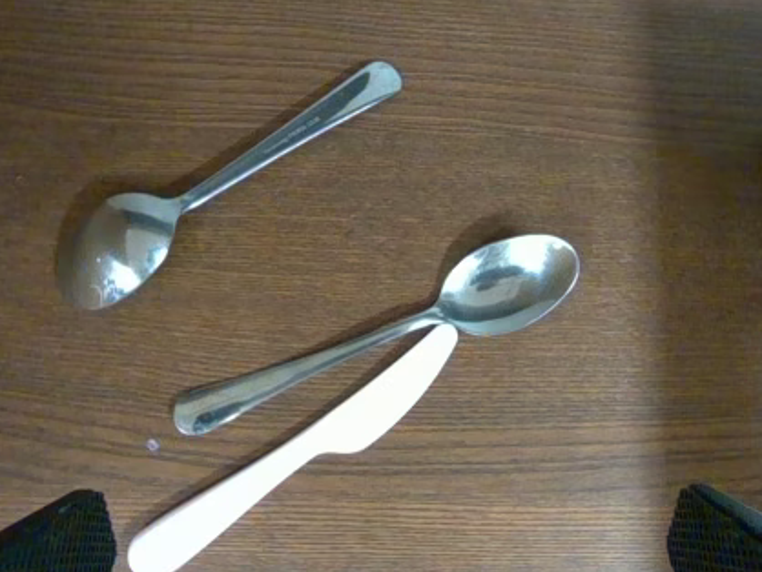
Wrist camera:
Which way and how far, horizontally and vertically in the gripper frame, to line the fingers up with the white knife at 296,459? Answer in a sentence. The gripper should go 0.044 m to the left and 0.105 m down.
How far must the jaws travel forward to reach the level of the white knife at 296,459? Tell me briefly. About 0.138 m along the axis.
